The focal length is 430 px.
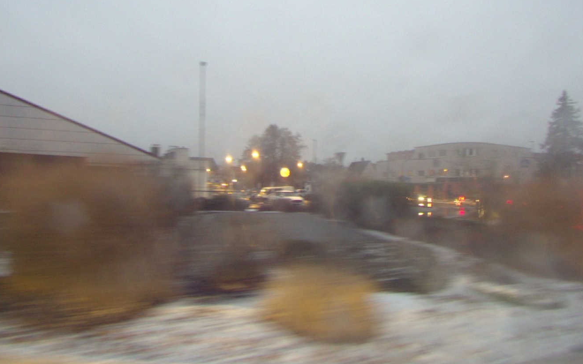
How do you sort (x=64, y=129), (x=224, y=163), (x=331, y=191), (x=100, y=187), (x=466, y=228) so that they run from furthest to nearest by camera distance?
(x=224, y=163) > (x=64, y=129) > (x=331, y=191) > (x=466, y=228) > (x=100, y=187)

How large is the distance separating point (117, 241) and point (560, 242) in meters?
6.39

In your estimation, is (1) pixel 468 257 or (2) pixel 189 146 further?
(2) pixel 189 146

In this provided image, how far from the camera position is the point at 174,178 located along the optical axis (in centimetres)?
1031

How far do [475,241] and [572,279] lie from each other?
57.0 inches

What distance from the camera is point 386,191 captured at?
9529mm

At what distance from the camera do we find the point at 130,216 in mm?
4155

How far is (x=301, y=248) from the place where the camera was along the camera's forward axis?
5545 millimetres

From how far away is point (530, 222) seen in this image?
7244 millimetres

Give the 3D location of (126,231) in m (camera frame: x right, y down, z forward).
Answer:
(-1.60, 0.46, 4.11)

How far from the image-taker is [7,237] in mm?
4417

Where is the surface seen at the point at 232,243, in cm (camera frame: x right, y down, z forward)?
(-67, 67, 491)

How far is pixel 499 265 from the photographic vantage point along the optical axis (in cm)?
553

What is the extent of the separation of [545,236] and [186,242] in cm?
560

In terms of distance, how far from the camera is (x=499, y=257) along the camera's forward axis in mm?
5542

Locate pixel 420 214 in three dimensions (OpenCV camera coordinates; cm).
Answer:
(339, 82, 1170)

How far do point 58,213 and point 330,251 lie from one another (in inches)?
124

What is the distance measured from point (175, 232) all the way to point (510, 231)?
19.1ft

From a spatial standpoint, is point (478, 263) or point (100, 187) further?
point (478, 263)

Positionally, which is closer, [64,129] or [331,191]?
[331,191]

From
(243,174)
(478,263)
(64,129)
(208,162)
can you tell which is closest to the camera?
(478,263)

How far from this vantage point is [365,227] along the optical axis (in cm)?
924

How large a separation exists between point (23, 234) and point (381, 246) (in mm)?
4143
